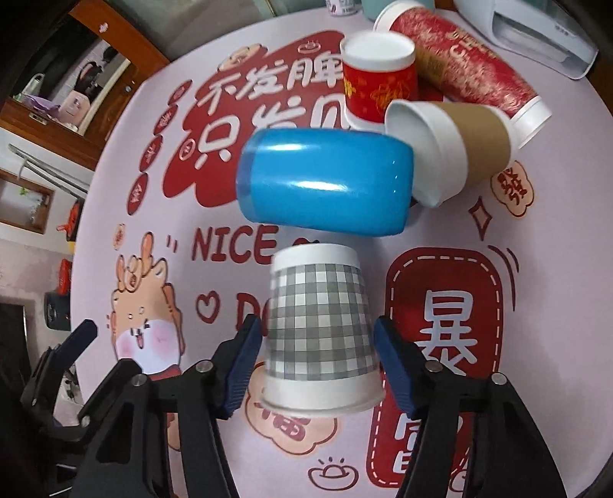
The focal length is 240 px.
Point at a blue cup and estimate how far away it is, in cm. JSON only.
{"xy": [326, 184], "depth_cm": 12.2}
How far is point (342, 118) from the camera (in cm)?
18.7
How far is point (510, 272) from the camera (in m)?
0.14
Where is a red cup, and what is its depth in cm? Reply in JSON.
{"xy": [377, 77], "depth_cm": 11.7}
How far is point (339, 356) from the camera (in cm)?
10.1
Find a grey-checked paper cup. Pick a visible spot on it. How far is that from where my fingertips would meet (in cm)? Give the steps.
Where the fingertips would meet: at (319, 327), depth ~ 12.9 cm
Grey-checked paper cup: at (320, 330), depth ~ 10.6 cm
Ahead = object depth - fingertip depth = 10.6 - 12.9 = -2.3 cm
Right of the fingertips ~ 0.0 cm
Down from the fingertips ~ -0.5 cm
Straight-line distance = sqrt(ahead**2 + right**2 + down**2) = sqrt((-2.3)**2 + 0.0**2 + (-0.5)**2) = 2.4 cm
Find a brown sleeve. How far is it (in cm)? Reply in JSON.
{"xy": [483, 141], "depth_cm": 10.1}
